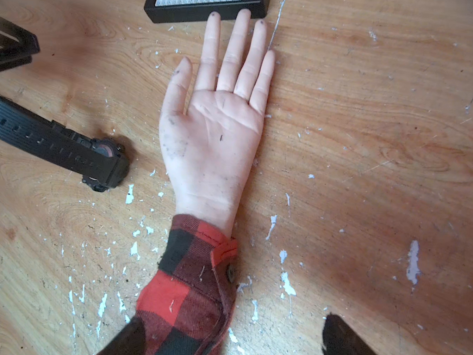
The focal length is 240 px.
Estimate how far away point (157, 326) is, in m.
0.155
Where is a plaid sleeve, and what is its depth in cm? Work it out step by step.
Position in the image: (186, 300)
Edge pixels: (136, 307), (229, 324)
Size in pixels = sqrt((229 - 136)**2 + (324 - 307)**2) = 95 px
True size ~ 6.4 cm
Depth = focal length * true size / size in pixels = 240 * 6.4 / 95 = 16.2 cm
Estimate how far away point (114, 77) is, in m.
0.294
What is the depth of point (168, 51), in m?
0.276
